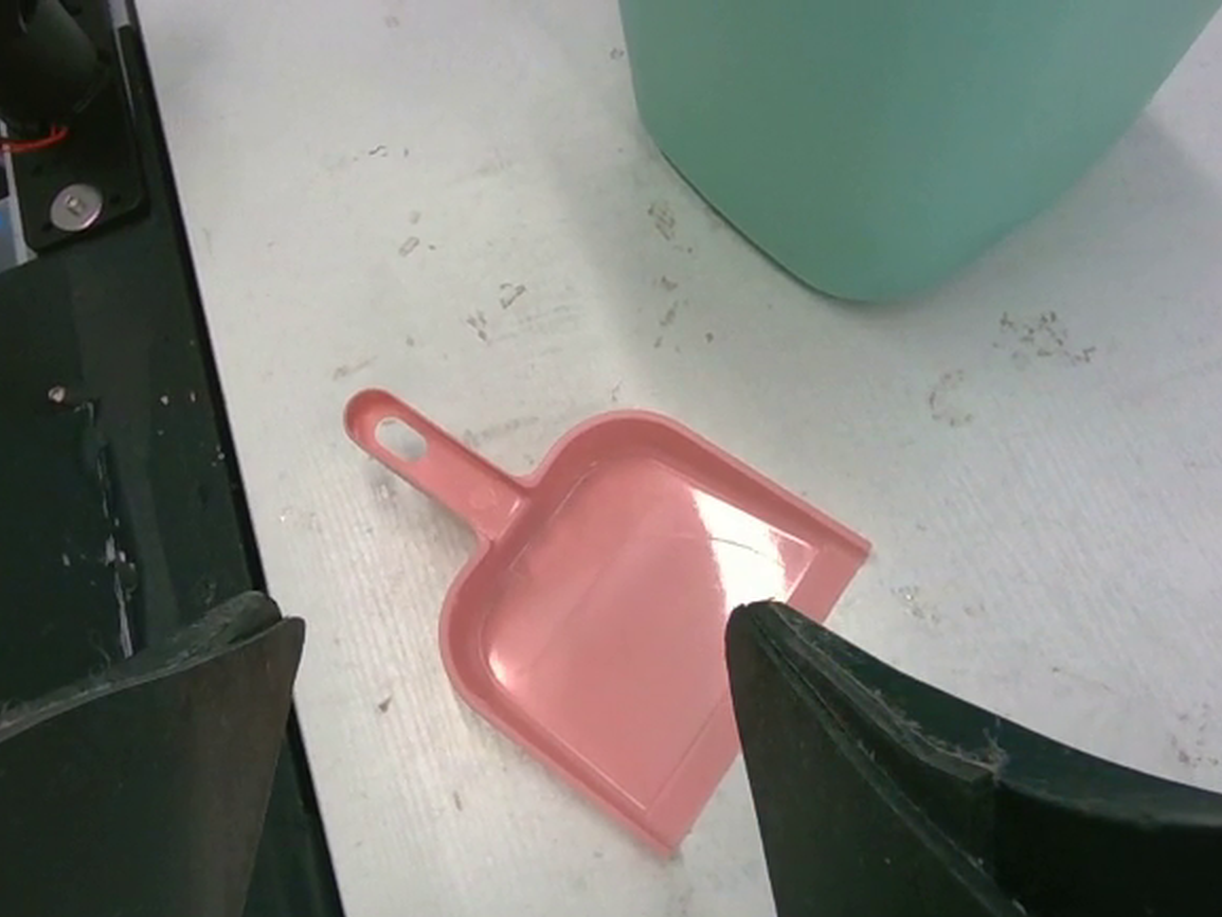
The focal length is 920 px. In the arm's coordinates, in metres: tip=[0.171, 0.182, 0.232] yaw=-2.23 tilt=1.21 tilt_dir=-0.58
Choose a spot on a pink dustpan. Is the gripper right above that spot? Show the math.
Pink dustpan: at (640, 538)
Where the gripper would land: (623, 738)
Gap right in the image ≈ 0.010 m
Gap up in the image ≈ 0.081 m
Image right, in the arm's axes = (cos(yaw), sin(yaw)) = (cos(-2.23), sin(-2.23)) = (-0.612, -0.790)
Image up, in the arm's axes = (-sin(yaw), cos(yaw)) = (0.790, -0.612)
Move = gap right × image right + gap up × image up = 0.010 × (-0.612, -0.790) + 0.081 × (0.790, -0.612) = (0.058, -0.057) m
New position = tip + move = (0.171, 0.182) + (0.058, -0.057) = (0.229, 0.125) m
Length of the move = √(0.058² + (-0.057)²) = 0.081 m
Lined up (within 0.02 m)? 0.081 ≥ 0.02, so no
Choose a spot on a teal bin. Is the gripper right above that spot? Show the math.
Teal bin: at (877, 126)
Where the gripper would land: (623, 738)
Gap right in the image ≈ 0.095 m
Gap up in the image ≈ 0.174 m
Image right, in the arm's axes = (cos(yaw), sin(yaw)) = (cos(-2.23), sin(-2.23)) = (-0.612, -0.790)
Image up, in the arm's axes = (-sin(yaw), cos(yaw)) = (0.790, -0.612)
Move = gap right × image right + gap up × image up = 0.095 × (-0.612, -0.790) + 0.174 × (0.790, -0.612) = (0.079, -0.182) m
New position = tip + move = (0.171, 0.182) + (0.079, -0.182) = (0.250, 0.000) m
Length of the move = √(0.079² + (-0.182)²) = 0.198 m
Lined up (within 0.02 m)? 0.198 ≥ 0.02, so no
